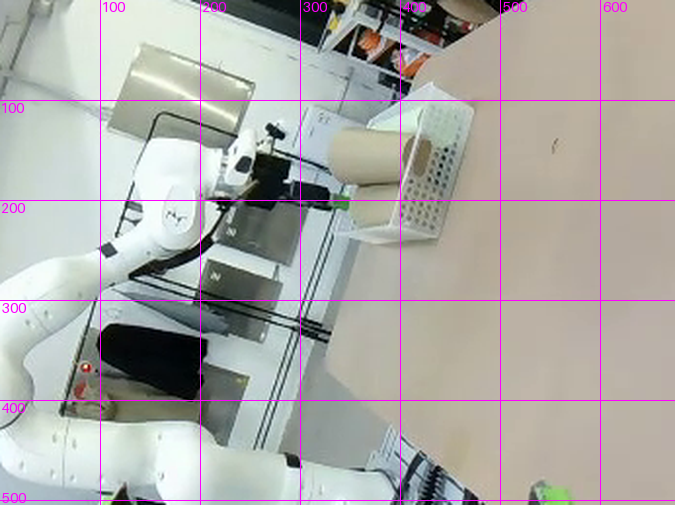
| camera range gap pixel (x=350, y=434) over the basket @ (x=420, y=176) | 237.1cm |
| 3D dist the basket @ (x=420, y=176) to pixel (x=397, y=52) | 271.0cm |
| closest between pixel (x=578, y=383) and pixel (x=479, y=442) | pixel (x=578, y=383) |
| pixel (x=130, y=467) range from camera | 99.6cm |
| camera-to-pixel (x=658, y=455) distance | 43.0cm |
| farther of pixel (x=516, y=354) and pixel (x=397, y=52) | pixel (x=397, y=52) |
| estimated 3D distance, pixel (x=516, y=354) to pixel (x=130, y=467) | 63.2cm |
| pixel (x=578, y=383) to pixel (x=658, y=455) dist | 12.2cm |
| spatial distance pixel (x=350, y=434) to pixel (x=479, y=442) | 273.3cm |
